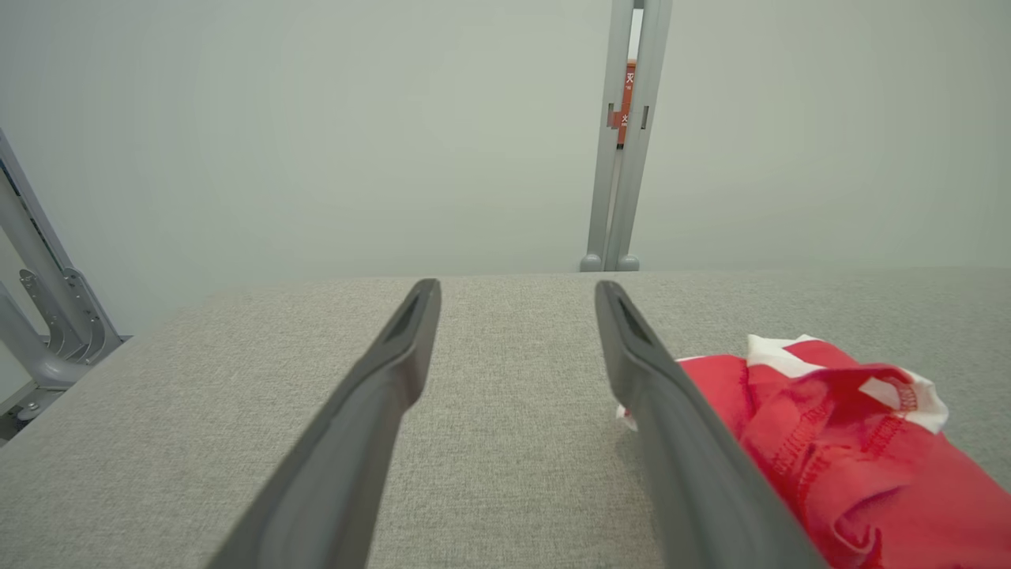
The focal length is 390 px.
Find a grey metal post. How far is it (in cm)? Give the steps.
Position in the image: (624, 159)
Endpoints: (598, 132), (649, 138)
Size in pixels = √((649 - 598)² + (138 - 132)²) = 51 px
Real size ≈ 8.2 cm
Distance = focal length × real size / size in pixels = 390 × 8.2 / 51 = 62.7 cm
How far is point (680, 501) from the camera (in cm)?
6.0
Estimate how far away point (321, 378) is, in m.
0.267
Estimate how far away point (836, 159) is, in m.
0.632
